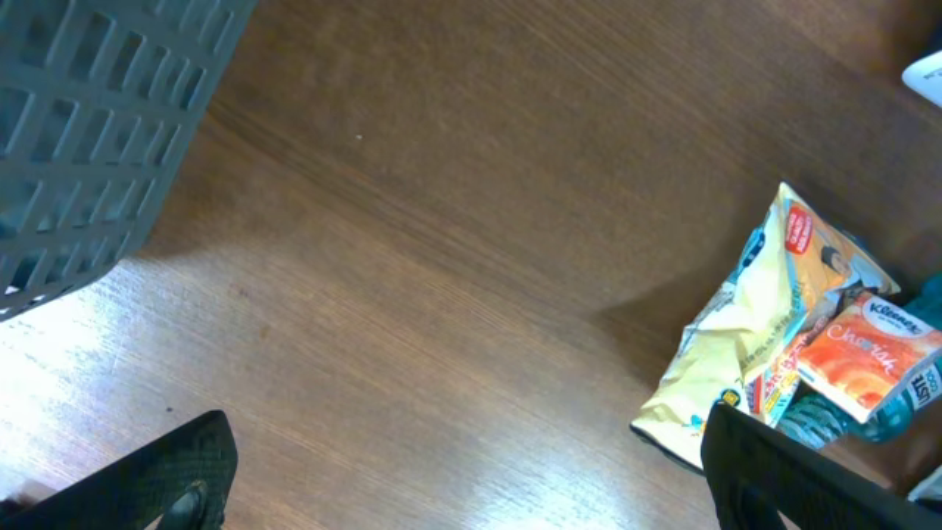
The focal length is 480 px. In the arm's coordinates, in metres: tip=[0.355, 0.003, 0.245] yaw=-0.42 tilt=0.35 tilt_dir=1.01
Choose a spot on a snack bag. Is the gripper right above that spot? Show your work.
Snack bag: at (802, 262)
Going straight down, the gripper lands at: (452, 273)
Error right in the picture ≈ 0.221 m
Error up in the picture ≈ 0.015 m
Picture right, in the arm's axes = (cos(yaw), sin(yaw)) = (cos(-0.42), sin(-0.42)) = (0.913, -0.408)
Picture up, in the arm's axes = (-sin(yaw), cos(yaw)) = (0.408, 0.913)
Move = error right * picture right + error up * picture up = 0.221 * (0.913, -0.408) + 0.015 * (0.408, 0.913) = (0.208, -0.076) m
Target = tip + move = (0.355, 0.003) + (0.208, -0.076) = (0.563, -0.073) m
Length of the move = sqrt(0.208^2 + (-0.076)^2) = 0.221 m
Lined up (within 0.02 m)? 0.221 >= 0.02, so no
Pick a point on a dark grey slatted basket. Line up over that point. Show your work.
Dark grey slatted basket: at (112, 64)
Going straight down, the gripper lands at: (452, 273)
Error right in the picture ≈ -0.145 m
Error up in the picture ≈ 0.104 m
Picture right, in the arm's axes = (cos(yaw), sin(yaw)) = (cos(-0.42), sin(-0.42)) = (0.913, -0.408)
Picture up, in the arm's axes = (-sin(yaw), cos(yaw)) = (0.408, 0.913)
Move = error right * picture right + error up * picture up = -0.145 * (0.913, -0.408) + 0.104 * (0.408, 0.913) = (-0.090, 0.154) m
Target = tip + move = (0.355, 0.003) + (-0.090, 0.154) = (0.265, 0.157) m
Length of the move = sqrt((-0.090)^2 + 0.154^2) = 0.178 m
Lined up to begin with (within 0.02 m)? 0.178 >= 0.02, so no
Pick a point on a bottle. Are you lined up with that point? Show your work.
Bottle: at (816, 421)
Going straight down, the gripper lands at: (452, 273)
Error right in the picture ≈ 0.270 m
Error up in the picture ≈ -0.107 m
Picture right, in the arm's axes = (cos(yaw), sin(yaw)) = (cos(-0.42), sin(-0.42)) = (0.913, -0.408)
Picture up, in the arm's axes = (-sin(yaw), cos(yaw)) = (0.408, 0.913)
Move = error right * picture right + error up * picture up = 0.270 * (0.913, -0.408) + (-0.107) * (0.408, 0.913) = (0.203, -0.208) m
Target = tip + move = (0.355, 0.003) + (0.203, -0.208) = (0.558, -0.205) m
Length of the move = sqrt(0.203^2 + (-0.208)^2) = 0.291 m
Lined up (within 0.02 m)? 0.291 >= 0.02, so no
